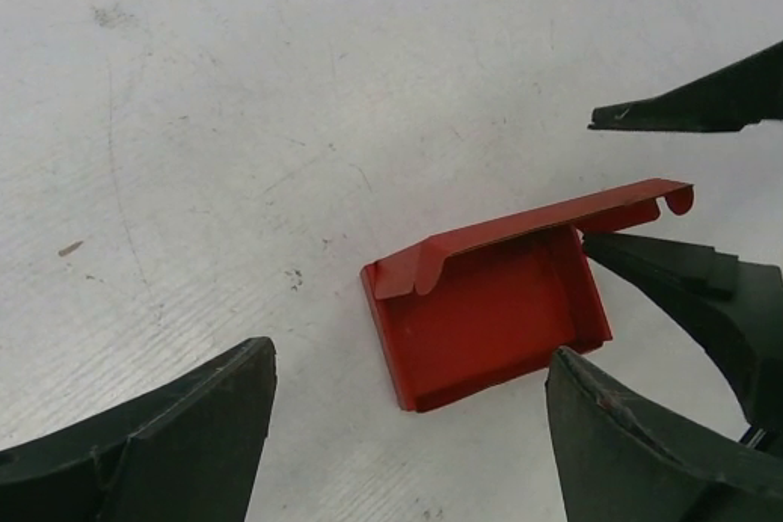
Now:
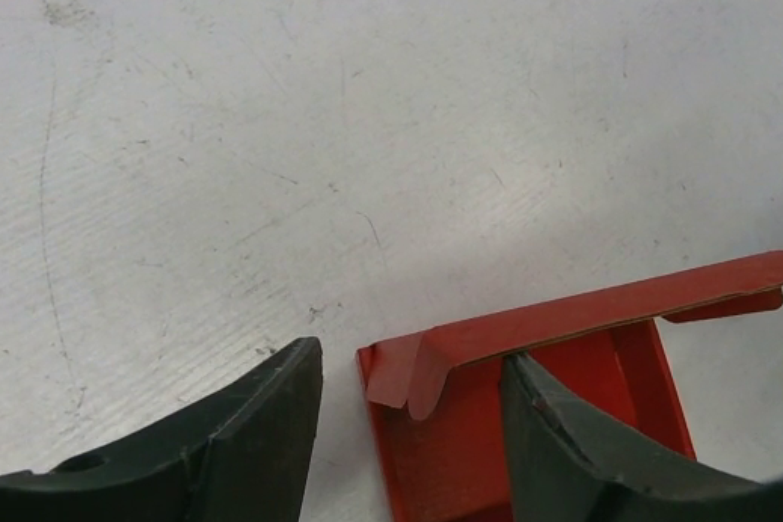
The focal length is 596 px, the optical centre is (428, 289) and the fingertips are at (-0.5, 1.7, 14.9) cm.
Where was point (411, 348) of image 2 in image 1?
[409, 254]
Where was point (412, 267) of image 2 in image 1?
[396, 205]
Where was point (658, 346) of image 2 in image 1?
[580, 250]
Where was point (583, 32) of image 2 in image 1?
[518, 13]
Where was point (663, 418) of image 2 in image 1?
[585, 302]
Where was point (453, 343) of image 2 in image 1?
[443, 244]
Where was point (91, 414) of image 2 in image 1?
[169, 323]
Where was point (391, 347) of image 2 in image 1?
[390, 260]
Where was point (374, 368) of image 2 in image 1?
[379, 276]
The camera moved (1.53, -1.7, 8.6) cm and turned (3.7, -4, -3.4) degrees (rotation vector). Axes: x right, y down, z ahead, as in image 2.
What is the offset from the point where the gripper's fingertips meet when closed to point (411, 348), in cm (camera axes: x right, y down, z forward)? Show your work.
Match in image 1: (409, 254)
Lens distortion: small
Without the rotation = (409, 254) rotated by (-3.7, 4, 3.4) degrees = (452, 293)
Disparity in y = 293 - 348 = -55 px
Pixels from centre = 293 - 289 = 4 px
Depth = (focal length * move down - pixels from centre * move ahead) / disparity = (596 * (-1.7) - 4 * 8.6) / (-55) = (-1013.2 - 34.4) / (-55) = -1047.6 / (-55) = 19.0 cm
Right of the camera = (x - centre x) * depth / focal length = (411 - 428) * 19.0 / 596 = -0.5 cm
Down from the camera = (y - centre y) * depth / focal length = (348 - 289) * 19.0 / 596 = 1.9 cm
From the fingertips = (right, down, depth) - fingertips = (-0.5, 1.9, 19.0) - (-0.5, 1.7, 14.9) = (0.0, 0.2, 4.1) cm
If I closed now, would that point be between the fingertips? no
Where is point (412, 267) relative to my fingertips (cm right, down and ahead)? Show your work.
Match in image 1: (396, 205)
Lens distortion: small
Without the rotation = (396, 205) rotated by (-3.7, 4, 3.4) degrees = (442, 244)
Disparity in x = 442 - 412 = 30 px
Pixels from centre = 442 - 428 = 14 px
Depth = (focal length * move right - pixels from centre * move ahead) / disparity = (596 * 1.53 - 14 * 8.6) / 30 = (911.88 - 120.4) / 30 = 791.48 / 30 = 26.4 cm
Right of the camera = (x - centre x) * depth / focal length = (412 - 428) * 26.4 / 596 = -0.7 cm
Down from the camera = (y - centre y) * depth / focal length = (267 - 289) * 26.4 / 596 = -1.0 cm
From the fingertips = (right, down, depth) - fingertips = (-0.7, -1.0, 26.4) - (-0.5, 1.7, 14.9) = (-0.2, -2.7, 11.5) cm
If I closed now, would that point be between the fingertips? no
